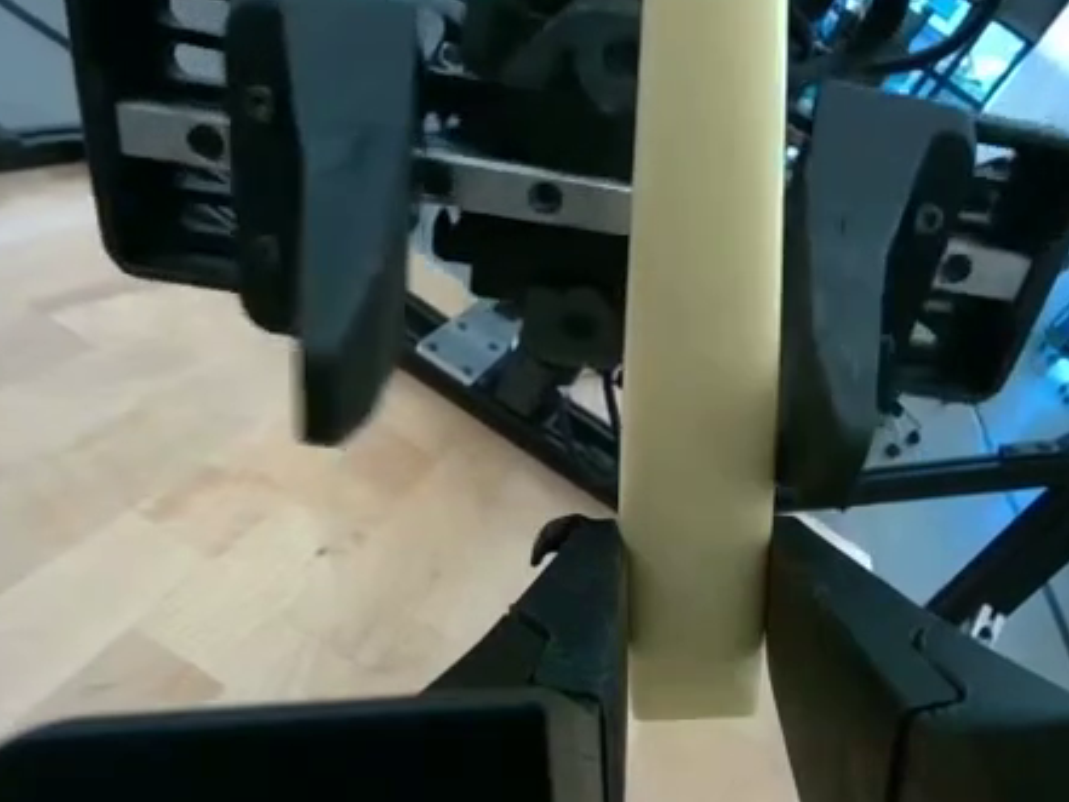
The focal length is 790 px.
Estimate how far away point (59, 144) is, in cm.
54.8
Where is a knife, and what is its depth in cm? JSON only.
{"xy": [706, 253], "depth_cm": 9.5}
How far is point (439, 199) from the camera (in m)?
0.147
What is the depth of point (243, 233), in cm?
13.1
